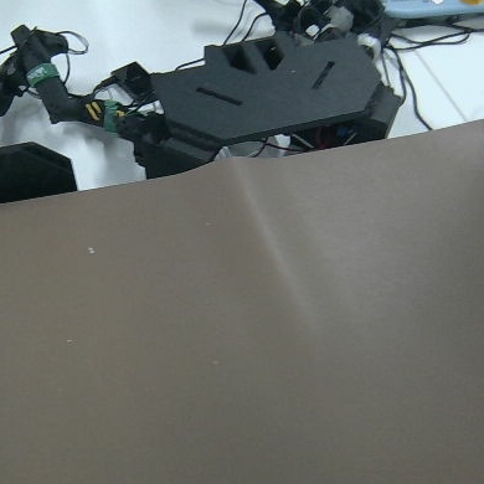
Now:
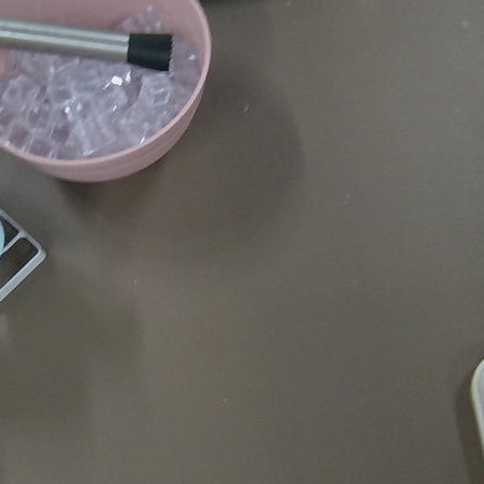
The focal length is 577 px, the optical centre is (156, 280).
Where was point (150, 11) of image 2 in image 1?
out of view
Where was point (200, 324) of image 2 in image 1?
out of view
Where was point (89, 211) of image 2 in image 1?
out of view
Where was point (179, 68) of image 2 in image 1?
out of view
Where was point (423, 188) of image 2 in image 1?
[21, 425]
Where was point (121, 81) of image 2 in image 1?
out of view
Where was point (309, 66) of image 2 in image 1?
out of view
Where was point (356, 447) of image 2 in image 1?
out of view
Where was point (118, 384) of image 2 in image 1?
out of view
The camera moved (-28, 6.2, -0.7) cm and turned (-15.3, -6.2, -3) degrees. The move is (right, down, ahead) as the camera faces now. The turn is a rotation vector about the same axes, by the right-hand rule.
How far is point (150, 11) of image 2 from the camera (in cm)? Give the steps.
In image 1: out of view, so can't triangulate
Depth by eye ≈ 48.9 cm
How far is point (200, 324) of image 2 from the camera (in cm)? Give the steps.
In image 1: out of view, so can't triangulate
Depth by eye ≈ 46.8 cm
